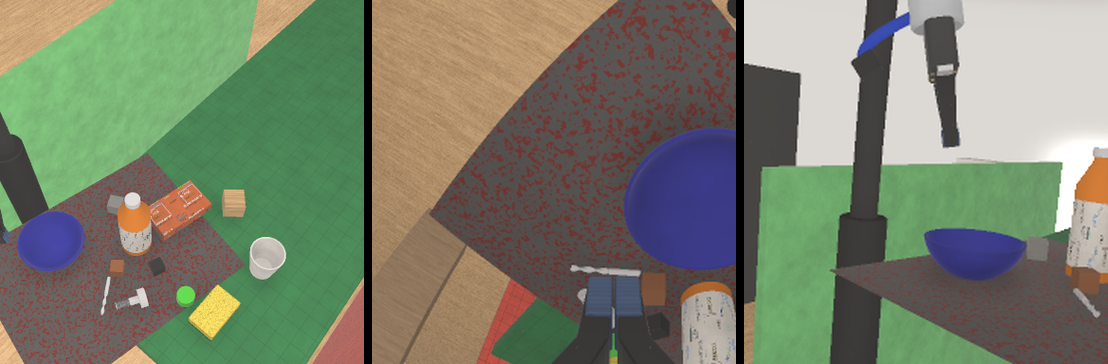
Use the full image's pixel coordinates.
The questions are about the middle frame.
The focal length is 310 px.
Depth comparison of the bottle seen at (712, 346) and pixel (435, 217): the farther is pixel (435, 217).
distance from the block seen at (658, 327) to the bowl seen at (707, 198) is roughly 19.6 cm
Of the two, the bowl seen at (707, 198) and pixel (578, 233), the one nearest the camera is the bowl seen at (707, 198).
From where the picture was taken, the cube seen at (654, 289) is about 31.8 cm away.
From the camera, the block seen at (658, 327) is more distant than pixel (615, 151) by 8.5 cm.
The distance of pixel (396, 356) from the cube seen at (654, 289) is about 114.1 cm.
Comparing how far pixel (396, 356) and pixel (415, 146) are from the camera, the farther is pixel (415, 146).
